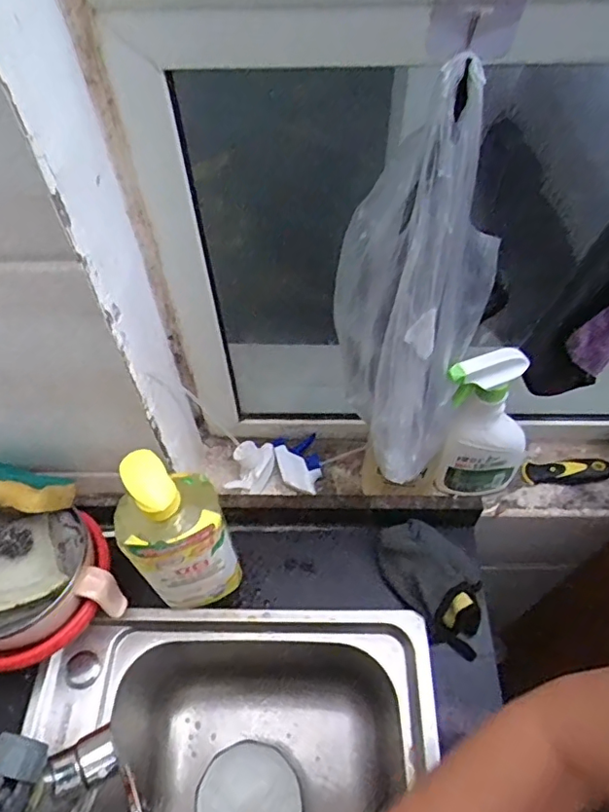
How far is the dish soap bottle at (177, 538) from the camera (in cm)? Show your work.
Edge pixels: (142, 449), (195, 608)
Physical span ≈ 16.3 cm
Span in the image = √((195 - 142)² + (608 - 449)²) = 168 px
Focal length ≈ 560 px
Distance = focal length · physical span / span in the image = 560 · 16.3 / 168 = 54.3 cm
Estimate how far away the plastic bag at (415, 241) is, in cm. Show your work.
Edge pixels: (476, 56), (377, 462)
Physical span ≈ 36.3 cm
Span in the image = √((476 - 377)² + (462 - 56)²) = 418 px
Distance = focal length · physical span / span in the image = 560 · 36.3 / 418 = 48.6 cm
